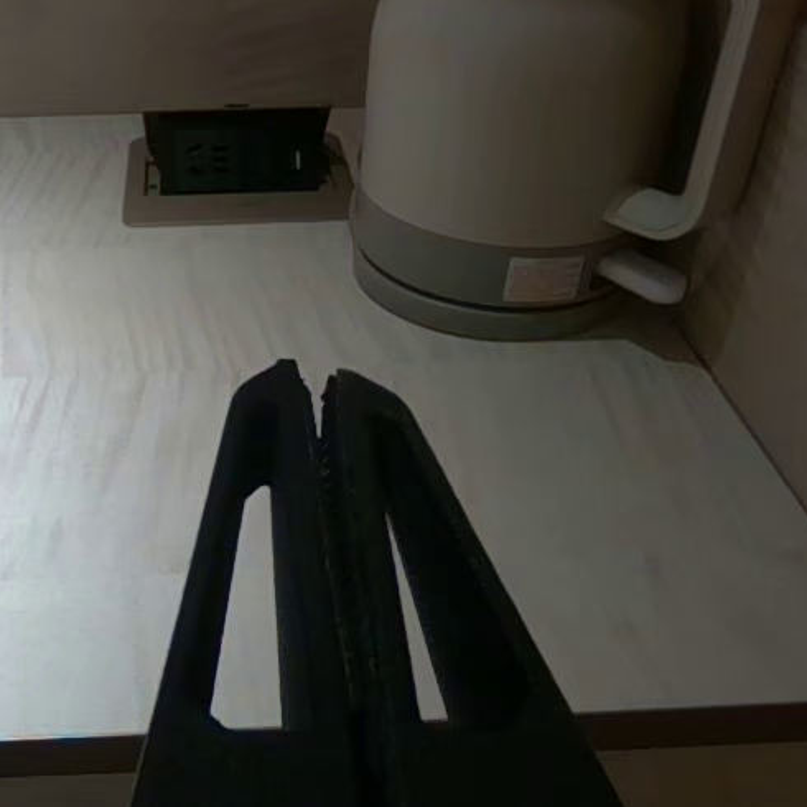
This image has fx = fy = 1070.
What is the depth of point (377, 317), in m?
0.522
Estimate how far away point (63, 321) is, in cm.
52.0
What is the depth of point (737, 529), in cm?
39.9
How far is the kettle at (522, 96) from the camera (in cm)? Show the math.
Real size ≈ 16.7 cm
Edge pixels: (370, 70), (756, 138)
Size in the image = √((756 - 370)² + (138 - 70)²) = 392 px
Depth = focal length × real size / size in the image = 1070 × 16.7 / 392 = 45.6 cm
